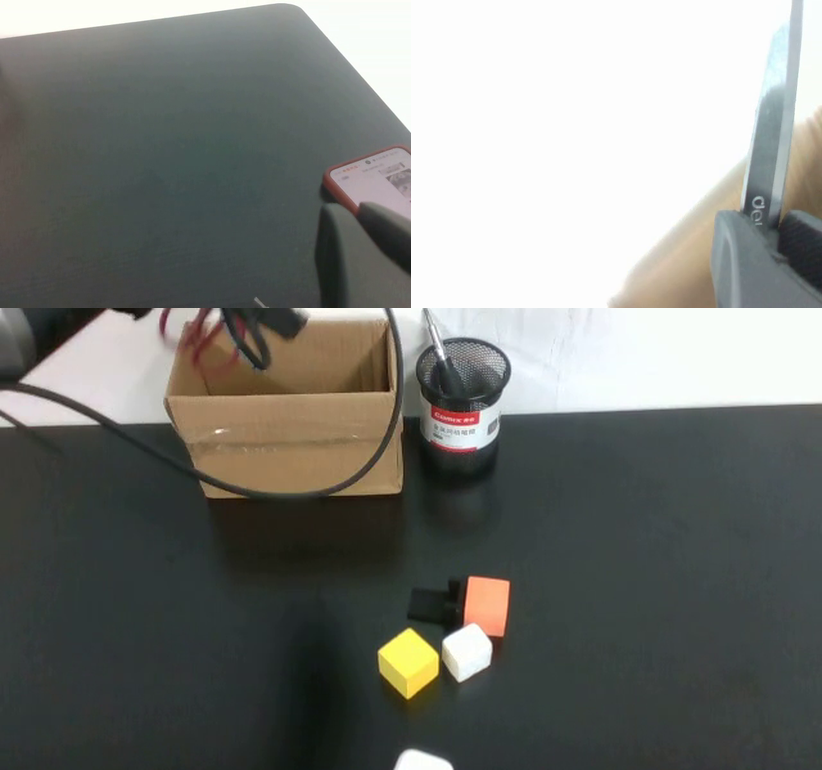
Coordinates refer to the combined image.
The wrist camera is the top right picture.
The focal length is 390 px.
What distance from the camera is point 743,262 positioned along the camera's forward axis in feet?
0.285

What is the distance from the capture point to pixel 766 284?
79 millimetres

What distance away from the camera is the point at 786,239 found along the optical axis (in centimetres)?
10.4

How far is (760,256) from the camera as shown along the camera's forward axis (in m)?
0.089

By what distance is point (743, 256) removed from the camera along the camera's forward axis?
89 millimetres

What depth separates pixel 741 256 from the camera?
8.9 cm

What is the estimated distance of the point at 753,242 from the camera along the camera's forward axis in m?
0.095

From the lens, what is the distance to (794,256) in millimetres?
101

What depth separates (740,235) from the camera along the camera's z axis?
0.324 ft

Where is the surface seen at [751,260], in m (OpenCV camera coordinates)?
(0.031, 0.023, 0.088)
